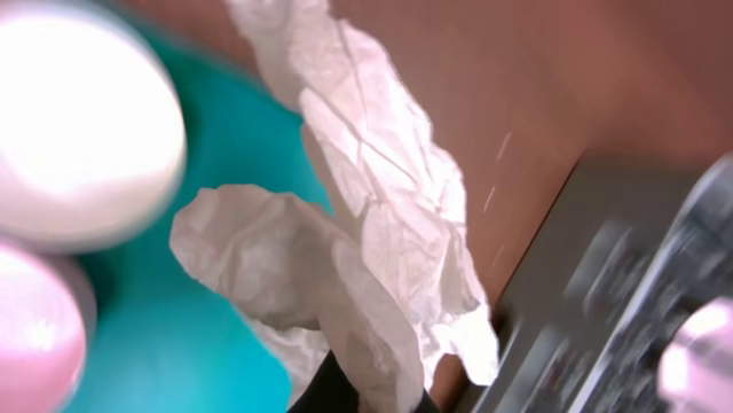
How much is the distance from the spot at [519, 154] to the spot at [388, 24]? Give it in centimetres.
15.7
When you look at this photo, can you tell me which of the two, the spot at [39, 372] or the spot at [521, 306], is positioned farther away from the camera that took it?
spot at [521, 306]
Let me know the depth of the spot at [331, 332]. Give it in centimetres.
8.3
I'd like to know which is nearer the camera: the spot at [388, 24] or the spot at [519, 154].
spot at [388, 24]
